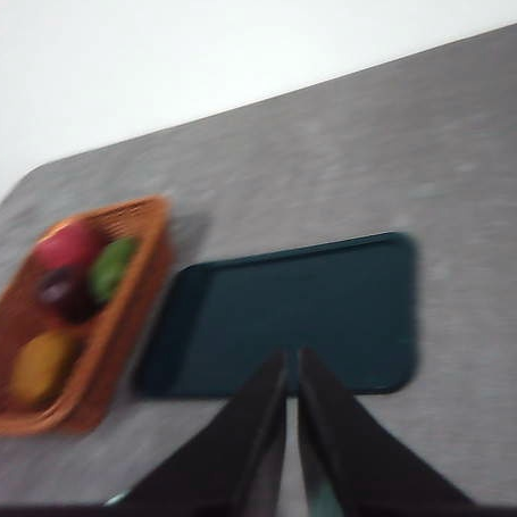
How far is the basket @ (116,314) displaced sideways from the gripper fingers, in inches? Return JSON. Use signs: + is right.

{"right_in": -6.3}

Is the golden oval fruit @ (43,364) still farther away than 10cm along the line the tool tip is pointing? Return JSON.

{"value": true}

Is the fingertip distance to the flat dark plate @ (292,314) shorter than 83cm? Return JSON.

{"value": true}

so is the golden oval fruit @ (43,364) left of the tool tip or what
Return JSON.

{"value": true}

